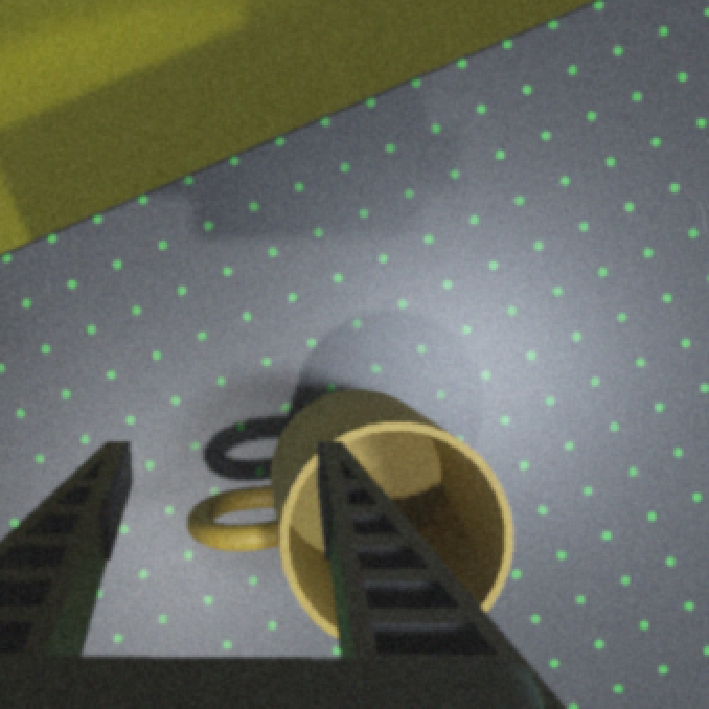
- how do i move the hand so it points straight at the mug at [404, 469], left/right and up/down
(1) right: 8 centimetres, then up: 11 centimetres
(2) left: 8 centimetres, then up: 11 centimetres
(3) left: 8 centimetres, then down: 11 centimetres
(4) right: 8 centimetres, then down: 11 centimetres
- 4
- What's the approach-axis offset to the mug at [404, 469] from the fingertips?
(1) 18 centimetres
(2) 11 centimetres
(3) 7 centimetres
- 1
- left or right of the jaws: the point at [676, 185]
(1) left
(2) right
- 2
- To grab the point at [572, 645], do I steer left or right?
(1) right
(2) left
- 1
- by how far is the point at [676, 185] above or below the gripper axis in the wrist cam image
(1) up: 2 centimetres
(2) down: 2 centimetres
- 1
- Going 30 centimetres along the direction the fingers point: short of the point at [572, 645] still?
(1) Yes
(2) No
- 2
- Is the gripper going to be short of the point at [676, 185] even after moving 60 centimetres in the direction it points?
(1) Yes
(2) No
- 2
